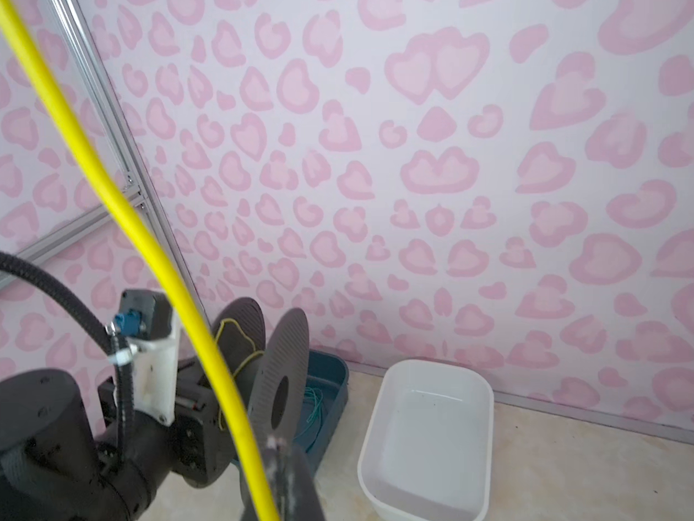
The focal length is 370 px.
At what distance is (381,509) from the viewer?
0.506 m

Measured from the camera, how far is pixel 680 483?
55.5 centimetres

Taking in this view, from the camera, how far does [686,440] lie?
60.9cm

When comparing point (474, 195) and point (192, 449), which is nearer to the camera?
point (192, 449)

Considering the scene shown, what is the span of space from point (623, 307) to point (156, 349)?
591 mm

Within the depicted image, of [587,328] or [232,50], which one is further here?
[587,328]

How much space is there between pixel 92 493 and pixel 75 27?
2.429 feet

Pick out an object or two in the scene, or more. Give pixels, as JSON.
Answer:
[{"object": "cable", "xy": [121, 205]}]

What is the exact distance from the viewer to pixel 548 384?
67.0 cm

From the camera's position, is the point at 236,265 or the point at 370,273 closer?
the point at 370,273

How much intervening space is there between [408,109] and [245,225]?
37.0cm

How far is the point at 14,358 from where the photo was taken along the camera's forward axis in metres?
0.543

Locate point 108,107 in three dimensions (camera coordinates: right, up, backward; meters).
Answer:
(-0.469, 0.281, -0.651)

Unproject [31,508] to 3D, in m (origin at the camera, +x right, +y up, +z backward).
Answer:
(-0.157, -0.116, -0.158)

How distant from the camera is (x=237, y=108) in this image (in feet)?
1.982

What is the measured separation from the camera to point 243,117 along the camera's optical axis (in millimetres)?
610

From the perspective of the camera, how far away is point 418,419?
66.0cm

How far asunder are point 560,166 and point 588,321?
0.727ft
